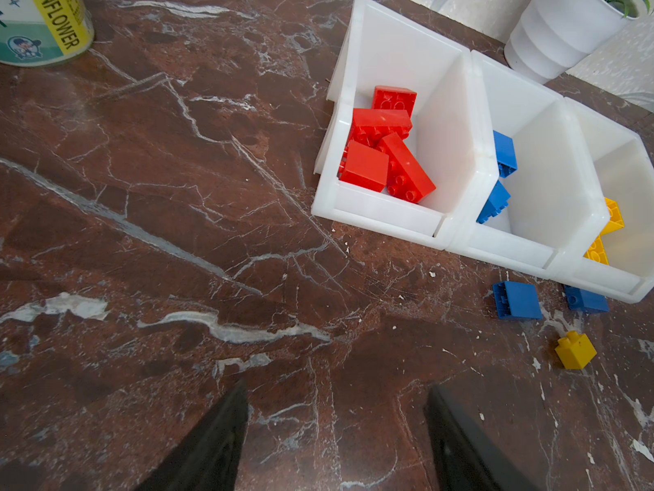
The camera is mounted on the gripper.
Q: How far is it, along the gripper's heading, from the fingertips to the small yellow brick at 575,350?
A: 12.8 centimeters.
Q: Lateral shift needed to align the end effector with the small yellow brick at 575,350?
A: Right by 23.1 centimeters.
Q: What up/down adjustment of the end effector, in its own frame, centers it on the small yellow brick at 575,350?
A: Down by 11.5 centimeters.
